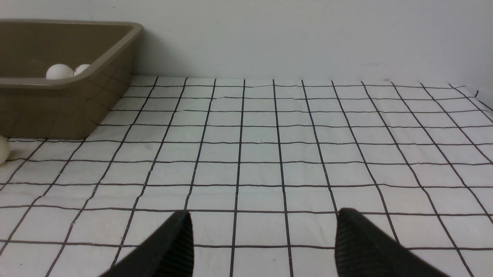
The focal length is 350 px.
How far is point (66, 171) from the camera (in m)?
0.39
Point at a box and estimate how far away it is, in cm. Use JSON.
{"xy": [57, 104], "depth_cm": 39.2}
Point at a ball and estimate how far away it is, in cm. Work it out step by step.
Pixel: (2, 150)
Opposite edges: (5, 137), (5, 161)
Size in pixels = 161 - 137 = 24 px
True size ≈ 2.6 cm
Depth = focal length * true size / size in pixels = 350 * 2.6 / 24 = 37.9 cm
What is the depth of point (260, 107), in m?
0.51
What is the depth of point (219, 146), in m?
0.43
